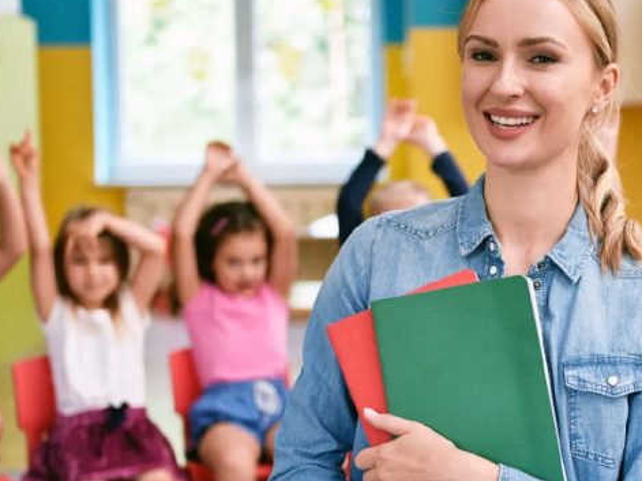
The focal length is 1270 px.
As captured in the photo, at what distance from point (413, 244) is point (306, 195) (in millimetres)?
5671

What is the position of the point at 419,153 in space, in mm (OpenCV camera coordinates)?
(369, -329, 4775)

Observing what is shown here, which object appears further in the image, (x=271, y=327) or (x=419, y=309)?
(x=271, y=327)

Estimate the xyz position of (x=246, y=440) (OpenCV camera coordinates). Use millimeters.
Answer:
(-170, 458, 2919)

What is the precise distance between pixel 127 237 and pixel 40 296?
0.24 metres

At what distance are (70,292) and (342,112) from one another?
445cm

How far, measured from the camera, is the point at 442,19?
4.62 m

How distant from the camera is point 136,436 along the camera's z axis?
291 centimetres

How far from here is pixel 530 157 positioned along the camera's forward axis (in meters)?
1.19

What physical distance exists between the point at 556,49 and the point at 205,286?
81.6 inches

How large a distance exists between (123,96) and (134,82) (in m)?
0.12

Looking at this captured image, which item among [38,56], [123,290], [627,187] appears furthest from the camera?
[38,56]

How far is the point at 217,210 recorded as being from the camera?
10.3 ft

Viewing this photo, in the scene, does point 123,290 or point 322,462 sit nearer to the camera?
point 322,462

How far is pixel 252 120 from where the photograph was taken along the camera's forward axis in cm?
731

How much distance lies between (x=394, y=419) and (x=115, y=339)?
1953mm

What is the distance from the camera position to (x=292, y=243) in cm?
311

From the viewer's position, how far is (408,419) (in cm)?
113

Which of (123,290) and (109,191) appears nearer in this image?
(123,290)

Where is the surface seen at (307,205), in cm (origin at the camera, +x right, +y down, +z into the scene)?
(-7, -19, 689)

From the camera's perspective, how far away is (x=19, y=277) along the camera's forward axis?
6007mm

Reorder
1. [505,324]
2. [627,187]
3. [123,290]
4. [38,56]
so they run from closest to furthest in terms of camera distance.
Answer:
[505,324]
[123,290]
[627,187]
[38,56]

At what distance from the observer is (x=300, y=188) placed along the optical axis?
693 centimetres
